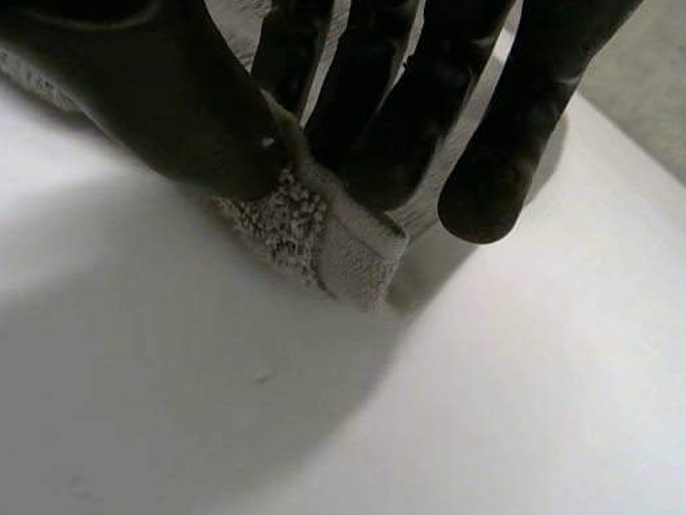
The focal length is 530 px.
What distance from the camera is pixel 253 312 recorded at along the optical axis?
0.139 metres

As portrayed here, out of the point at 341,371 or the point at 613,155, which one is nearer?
the point at 341,371

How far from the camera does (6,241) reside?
0.117m

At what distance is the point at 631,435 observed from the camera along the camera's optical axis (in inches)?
7.74

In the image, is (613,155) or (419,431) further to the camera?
(613,155)

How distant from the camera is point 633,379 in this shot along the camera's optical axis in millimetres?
219

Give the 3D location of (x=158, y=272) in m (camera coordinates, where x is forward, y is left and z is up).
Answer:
(0.131, 0.047, -0.004)

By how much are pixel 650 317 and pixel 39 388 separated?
26.9 centimetres

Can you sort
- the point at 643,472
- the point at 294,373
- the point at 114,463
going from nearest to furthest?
the point at 114,463 < the point at 294,373 < the point at 643,472

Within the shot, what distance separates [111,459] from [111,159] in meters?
0.082

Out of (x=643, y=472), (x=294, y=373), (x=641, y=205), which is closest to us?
(x=294, y=373)

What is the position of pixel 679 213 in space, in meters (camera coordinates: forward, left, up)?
(0.460, -0.286, 0.038)

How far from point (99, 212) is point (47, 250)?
0.058 ft

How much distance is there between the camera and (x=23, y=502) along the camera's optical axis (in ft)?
0.298

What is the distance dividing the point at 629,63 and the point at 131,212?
0.552 m

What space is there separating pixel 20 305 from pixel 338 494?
8.3cm

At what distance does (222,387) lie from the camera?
0.123 m

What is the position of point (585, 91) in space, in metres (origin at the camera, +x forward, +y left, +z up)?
(0.559, -0.253, 0.174)

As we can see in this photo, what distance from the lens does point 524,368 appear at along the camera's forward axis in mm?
186

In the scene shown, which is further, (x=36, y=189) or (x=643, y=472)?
(x=643, y=472)

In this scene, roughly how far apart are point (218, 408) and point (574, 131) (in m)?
0.424

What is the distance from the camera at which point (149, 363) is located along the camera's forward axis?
11.7 cm

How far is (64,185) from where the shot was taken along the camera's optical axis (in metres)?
0.133
